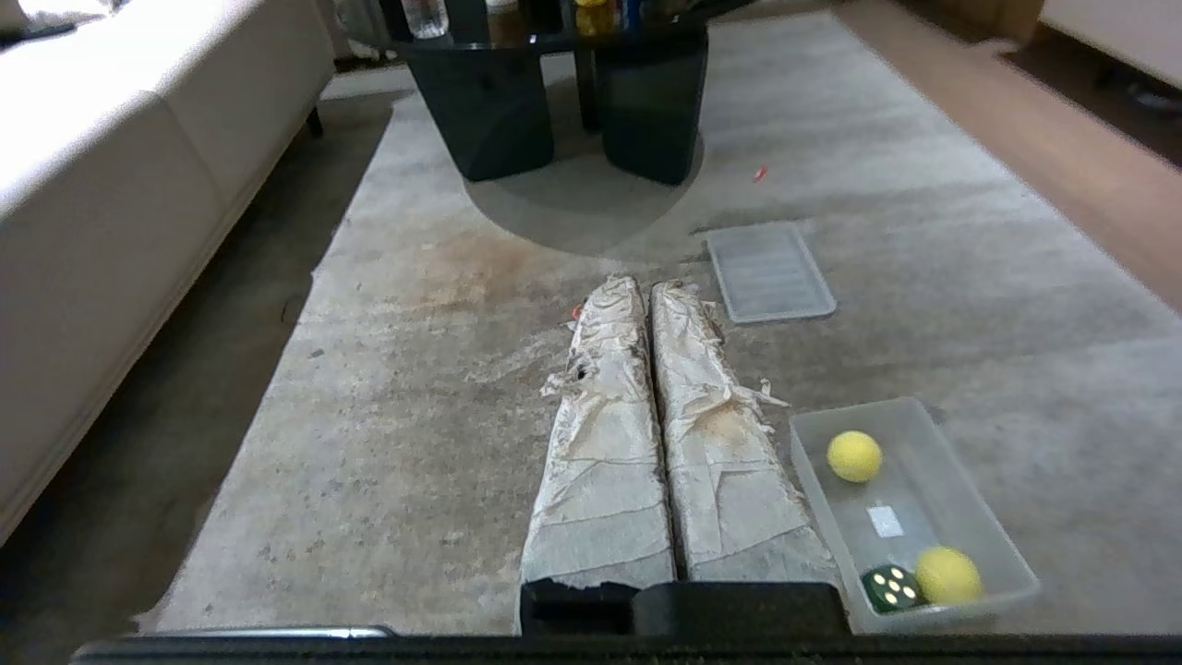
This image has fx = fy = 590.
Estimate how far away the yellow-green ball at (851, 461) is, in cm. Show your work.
Real span ~ 6.7 cm
Edges: (846, 479), (862, 432)
Span in the image = sqrt((862 - 846)**2 + (479 - 432)**2) = 50 px
Distance = focal length * real span / span in the image = 590 * 6.7 / 50 = 79.1 cm
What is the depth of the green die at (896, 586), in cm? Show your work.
Real span ~ 5.8 cm
Edges: (869, 598), (915, 579)
Span in the image = sqrt((915 - 869)**2 + (598 - 579)**2) = 50 px
Distance = focal length * real span / span in the image = 590 * 5.8 / 50 = 68.4 cm
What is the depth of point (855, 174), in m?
1.369
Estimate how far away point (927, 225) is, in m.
1.204
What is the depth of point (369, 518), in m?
0.856
